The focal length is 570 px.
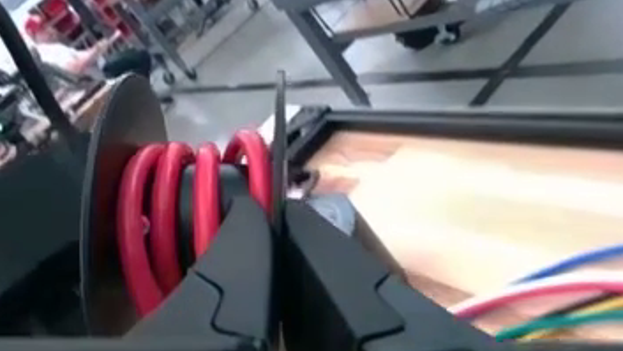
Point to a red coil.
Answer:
[168,212]

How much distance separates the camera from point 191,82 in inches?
187.24

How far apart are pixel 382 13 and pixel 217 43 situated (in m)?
3.475

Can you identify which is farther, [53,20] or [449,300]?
[53,20]

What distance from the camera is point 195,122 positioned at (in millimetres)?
3883

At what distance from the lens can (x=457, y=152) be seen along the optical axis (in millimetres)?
535

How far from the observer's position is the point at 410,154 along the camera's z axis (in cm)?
57.5

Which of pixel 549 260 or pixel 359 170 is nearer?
pixel 549 260

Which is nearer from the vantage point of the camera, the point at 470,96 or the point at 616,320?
the point at 616,320

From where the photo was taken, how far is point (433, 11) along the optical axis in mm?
1719

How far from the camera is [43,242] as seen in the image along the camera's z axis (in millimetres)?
163

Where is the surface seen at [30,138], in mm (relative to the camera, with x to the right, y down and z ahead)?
(-1028, -132, 1965)

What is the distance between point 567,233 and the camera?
40.2 cm

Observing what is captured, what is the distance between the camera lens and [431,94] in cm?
230.8

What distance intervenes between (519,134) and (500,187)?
55 mm

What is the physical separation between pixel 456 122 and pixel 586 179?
138 mm

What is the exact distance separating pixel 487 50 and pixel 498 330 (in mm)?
2107

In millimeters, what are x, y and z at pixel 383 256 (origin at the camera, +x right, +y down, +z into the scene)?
(50, 57, 431)
